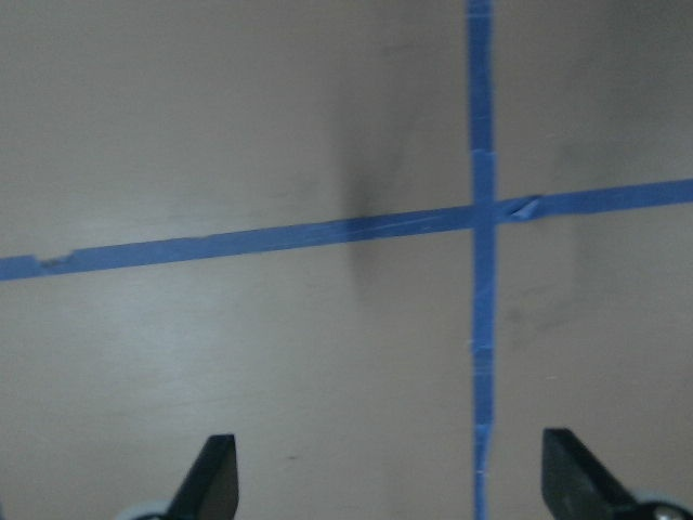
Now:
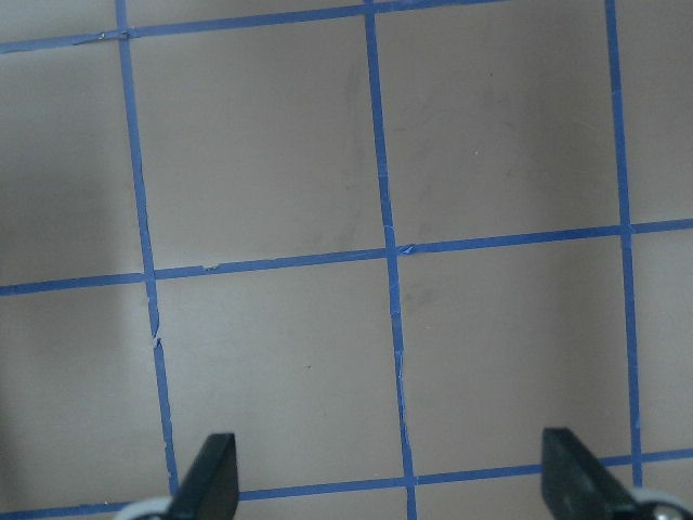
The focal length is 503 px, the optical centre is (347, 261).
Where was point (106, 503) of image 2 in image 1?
out of view
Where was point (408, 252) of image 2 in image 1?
[526, 216]
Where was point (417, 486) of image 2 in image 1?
out of view
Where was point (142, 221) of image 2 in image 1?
out of view
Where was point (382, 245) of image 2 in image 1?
[465, 199]
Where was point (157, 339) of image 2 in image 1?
out of view
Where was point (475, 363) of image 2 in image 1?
[642, 442]
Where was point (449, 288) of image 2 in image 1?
[610, 295]
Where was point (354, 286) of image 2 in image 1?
[394, 293]
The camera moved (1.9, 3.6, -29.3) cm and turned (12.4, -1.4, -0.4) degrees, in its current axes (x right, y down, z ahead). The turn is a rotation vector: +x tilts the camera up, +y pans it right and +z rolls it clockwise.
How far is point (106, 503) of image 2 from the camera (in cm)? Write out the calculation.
In image 1: out of view, so can't triangulate
Depth by eye ≈ 51.8 cm
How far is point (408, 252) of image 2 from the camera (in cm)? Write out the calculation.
In image 1: (526, 216)
Lens distortion: small
With the camera's turn undone = (526, 216) rotated by (-12.4, 1.4, 0.4) degrees = (541, 327)
Parallax in x = 541 − 408 = 133 px
Pixels from centre = 541 − 347 = 194 px
Depth = (focal length × move right − pixels from centre × move ahead) / parallax = (503 × 1.9 − 194 × (-29.3)) / 133 = (955.7 − (-5684.2)) / 133 = 6639.9 / 133 = 49.9 cm
